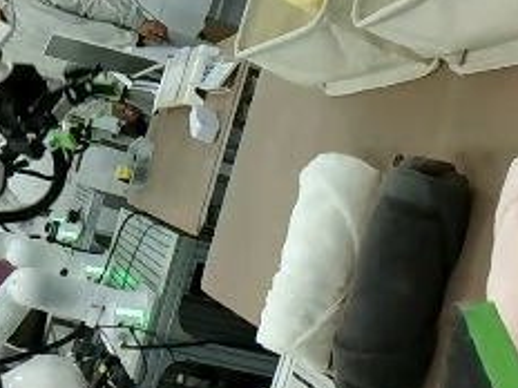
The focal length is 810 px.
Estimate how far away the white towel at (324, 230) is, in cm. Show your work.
Real size ≈ 20.2 cm
Opposite edges: (290, 354), (345, 156)
Apparent size = √((345 - 290)² + (354 - 156)²) = 205 px
Distance = focal length × real size / apparent size = 810 × 20.2 / 205 = 79.8 cm
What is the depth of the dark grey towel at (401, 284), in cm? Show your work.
Real size ≈ 7.6 cm
Opposite edges: (355, 272), (443, 296)
Apparent size = √((443 - 355)² + (296 - 272)²) = 91 px
Distance = focal length × real size / apparent size = 810 × 7.6 / 91 = 67.6 cm
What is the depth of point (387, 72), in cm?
85.2
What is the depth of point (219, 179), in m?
2.03
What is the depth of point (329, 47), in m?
0.81
